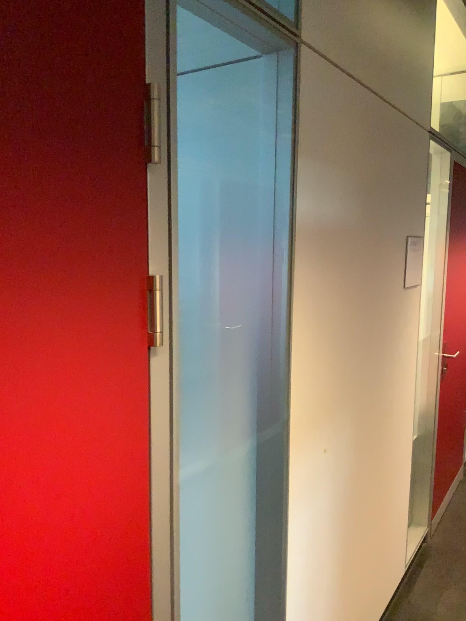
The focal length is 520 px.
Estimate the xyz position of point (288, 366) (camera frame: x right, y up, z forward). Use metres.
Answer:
(0.15, -0.16, 1.33)

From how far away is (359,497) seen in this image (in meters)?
1.89

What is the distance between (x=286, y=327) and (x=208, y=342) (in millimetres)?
318

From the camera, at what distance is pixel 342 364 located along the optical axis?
1639 mm

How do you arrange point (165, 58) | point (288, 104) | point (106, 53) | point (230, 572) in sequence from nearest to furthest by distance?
point (106, 53)
point (165, 58)
point (288, 104)
point (230, 572)

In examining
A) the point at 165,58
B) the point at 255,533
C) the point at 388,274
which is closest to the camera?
the point at 165,58

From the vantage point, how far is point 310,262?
1.39 metres

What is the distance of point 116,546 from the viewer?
0.86m

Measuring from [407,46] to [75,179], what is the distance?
5.65 feet

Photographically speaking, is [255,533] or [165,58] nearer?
[165,58]

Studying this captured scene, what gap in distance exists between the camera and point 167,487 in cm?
94

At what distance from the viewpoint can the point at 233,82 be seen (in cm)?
139

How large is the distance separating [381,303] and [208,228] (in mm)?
802

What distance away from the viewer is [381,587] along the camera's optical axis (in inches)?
88.6

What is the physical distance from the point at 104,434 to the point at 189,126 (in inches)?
39.2

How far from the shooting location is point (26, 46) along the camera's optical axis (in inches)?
25.4

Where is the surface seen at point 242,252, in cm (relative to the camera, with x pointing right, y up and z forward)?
(3, 14, 141)

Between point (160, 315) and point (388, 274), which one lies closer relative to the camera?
point (160, 315)

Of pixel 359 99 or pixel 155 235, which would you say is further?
pixel 359 99

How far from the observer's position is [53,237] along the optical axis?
0.70m

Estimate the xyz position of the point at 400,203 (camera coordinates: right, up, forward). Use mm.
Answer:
(664, 394, 2035)

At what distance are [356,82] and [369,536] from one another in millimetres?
1663

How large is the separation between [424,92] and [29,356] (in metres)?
2.16
